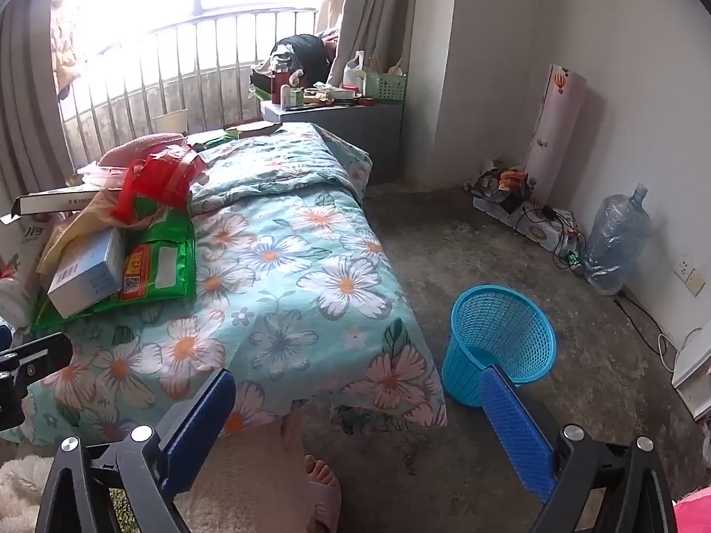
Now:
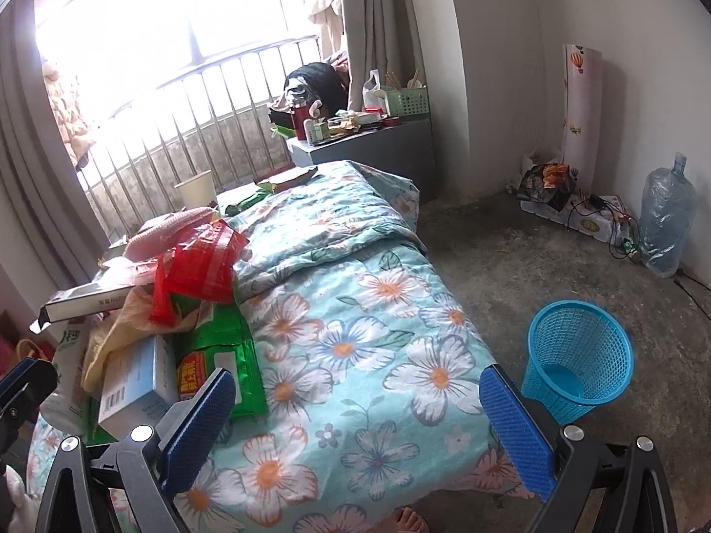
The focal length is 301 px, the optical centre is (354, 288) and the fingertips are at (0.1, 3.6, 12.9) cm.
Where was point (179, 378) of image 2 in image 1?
[127, 263]
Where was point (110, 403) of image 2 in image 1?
[62, 277]
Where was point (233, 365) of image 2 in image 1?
[174, 258]
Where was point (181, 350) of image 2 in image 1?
[133, 243]
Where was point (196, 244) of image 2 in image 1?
[165, 156]
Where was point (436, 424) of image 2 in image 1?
[336, 318]
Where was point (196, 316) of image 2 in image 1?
[151, 219]
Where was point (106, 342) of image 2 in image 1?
[69, 228]
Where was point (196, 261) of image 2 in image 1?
[163, 169]
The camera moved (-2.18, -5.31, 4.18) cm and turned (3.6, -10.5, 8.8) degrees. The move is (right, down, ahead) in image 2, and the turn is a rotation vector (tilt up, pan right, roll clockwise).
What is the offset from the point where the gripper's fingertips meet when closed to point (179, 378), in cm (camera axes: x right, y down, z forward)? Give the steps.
In image 1: (127, 263)
Lens distortion: too large to triangulate
Depth ≈ 21.5 cm
Right of the camera ≈ -14.8 cm
Down from the camera ≈ 7.7 cm
Offset = (right, down, depth) − fingertips = (-14.8, 7.7, 21.5) − (0.1, 3.6, 12.9) = (-14.9, 4.1, 8.6) cm
Between the fingers? no
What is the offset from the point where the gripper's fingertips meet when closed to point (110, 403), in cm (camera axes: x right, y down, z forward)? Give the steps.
In image 1: (62, 277)
Lens distortion: too large to triangulate
Depth ≈ 16.7 cm
Right of the camera ≈ -19.5 cm
Down from the camera ≈ 9.2 cm
Offset = (right, down, depth) − fingertips = (-19.5, 9.2, 16.7) − (0.1, 3.6, 12.9) = (-19.6, 5.6, 3.8) cm
Between the fingers? no
